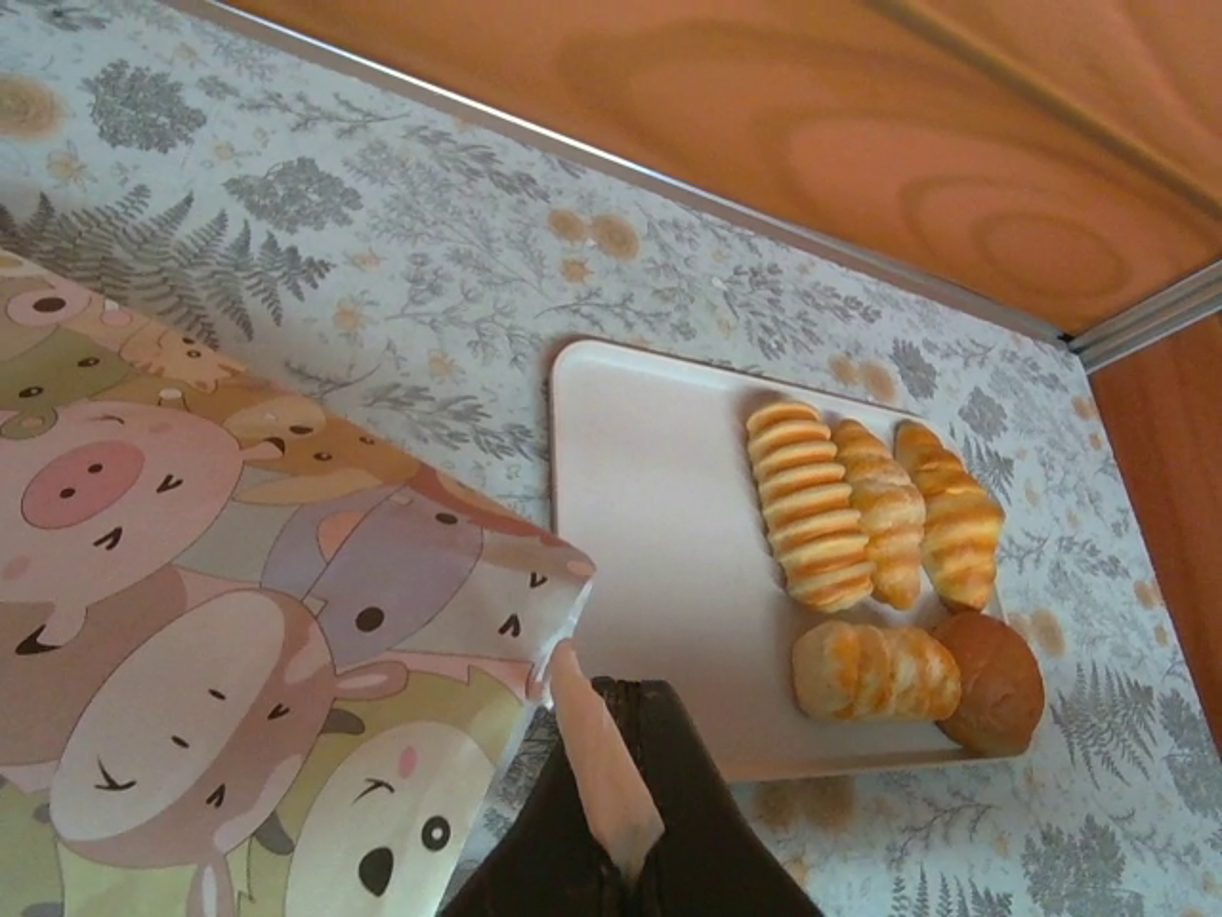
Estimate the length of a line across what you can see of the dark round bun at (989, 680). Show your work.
Physical size ≈ 9.2 cm
Edge pixels: (985, 616), (994, 755)
Apparent size = √((994 - 985)² + (755 - 616)²) = 139 px
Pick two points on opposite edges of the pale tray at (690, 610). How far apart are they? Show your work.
Physical size ≈ 27.1 cm
Edge pixels: (718, 369), (789, 775)
Apparent size = √((789 - 718)² + (775 - 369)²) = 412 px
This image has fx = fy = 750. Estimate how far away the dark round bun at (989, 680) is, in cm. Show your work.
Distance = focal length × physical size / apparent size = 750 × 9.2 / 139 = 49.6 cm
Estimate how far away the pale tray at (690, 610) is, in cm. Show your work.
Distance = focal length × physical size / apparent size = 750 × 27.1 / 412 = 49.3 cm
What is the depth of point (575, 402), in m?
0.473
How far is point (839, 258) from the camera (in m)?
0.690
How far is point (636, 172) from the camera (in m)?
0.594
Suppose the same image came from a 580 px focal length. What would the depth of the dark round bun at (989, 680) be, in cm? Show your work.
Distance = focal length × physical size / apparent size = 580 × 9.2 / 139 = 38.4 cm
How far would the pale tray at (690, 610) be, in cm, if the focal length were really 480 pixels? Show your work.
Distance = focal length × physical size / apparent size = 480 × 27.1 / 412 = 31.6 cm
